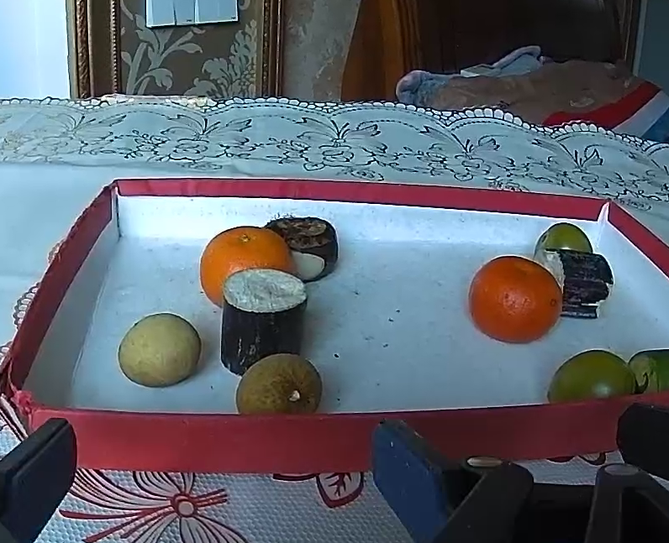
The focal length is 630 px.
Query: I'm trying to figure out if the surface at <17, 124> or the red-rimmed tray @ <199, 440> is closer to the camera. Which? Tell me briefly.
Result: The red-rimmed tray @ <199, 440> is in front.
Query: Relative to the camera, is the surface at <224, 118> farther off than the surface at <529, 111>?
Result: No.
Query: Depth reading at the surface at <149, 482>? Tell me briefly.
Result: 7.6 inches.
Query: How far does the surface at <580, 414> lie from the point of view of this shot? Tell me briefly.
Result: The surface at <580, 414> sits about 8.1 inches away.
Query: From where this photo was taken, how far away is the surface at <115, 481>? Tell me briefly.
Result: 7.5 inches.
